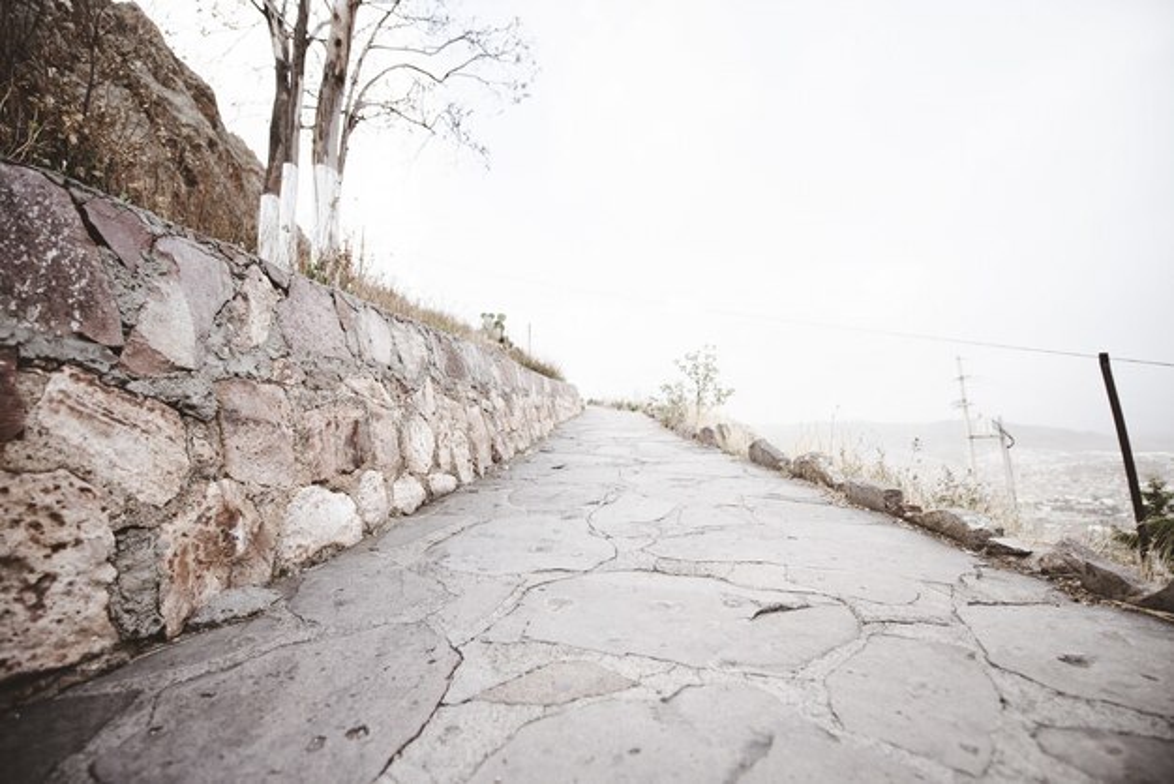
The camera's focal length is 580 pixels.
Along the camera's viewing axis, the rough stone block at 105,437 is 1.245m out.
